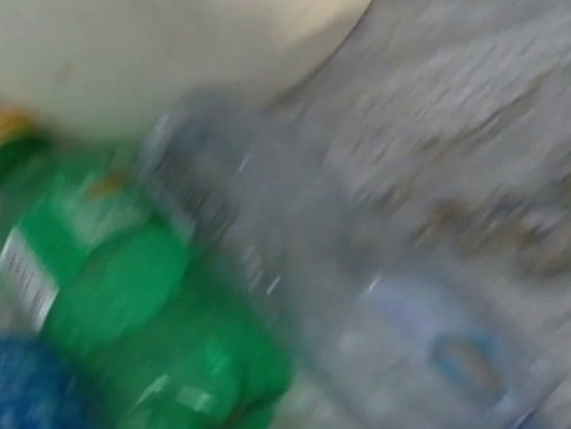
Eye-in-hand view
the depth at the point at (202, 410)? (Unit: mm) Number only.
211
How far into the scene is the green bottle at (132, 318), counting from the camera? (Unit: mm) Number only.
222
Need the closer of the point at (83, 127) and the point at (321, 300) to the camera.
point at (321, 300)
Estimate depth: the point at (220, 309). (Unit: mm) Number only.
229
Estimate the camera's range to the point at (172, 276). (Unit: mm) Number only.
232
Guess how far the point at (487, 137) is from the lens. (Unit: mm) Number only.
269
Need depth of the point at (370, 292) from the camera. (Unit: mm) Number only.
246
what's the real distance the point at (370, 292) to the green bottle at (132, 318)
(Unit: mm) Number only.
82
